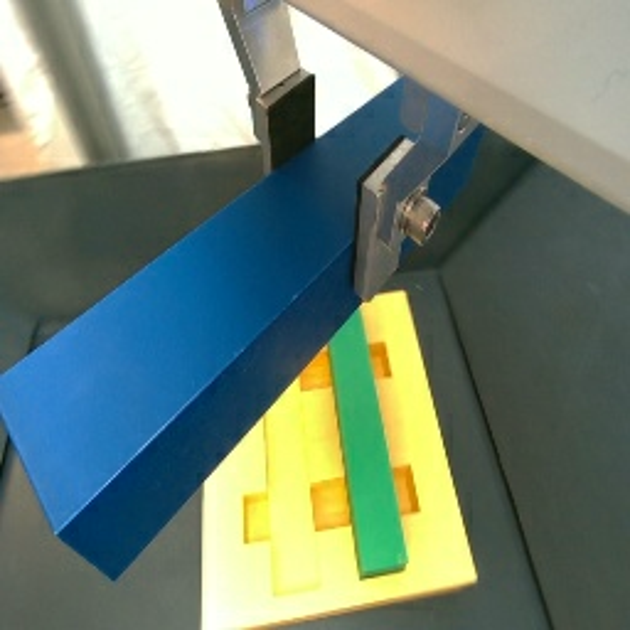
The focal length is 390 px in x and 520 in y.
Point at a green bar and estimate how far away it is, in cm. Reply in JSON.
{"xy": [380, 540], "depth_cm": 30.8}
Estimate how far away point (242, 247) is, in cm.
13.3
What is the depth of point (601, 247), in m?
0.377
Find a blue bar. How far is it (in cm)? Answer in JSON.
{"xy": [126, 412], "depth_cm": 9.9}
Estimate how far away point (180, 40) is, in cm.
43.5
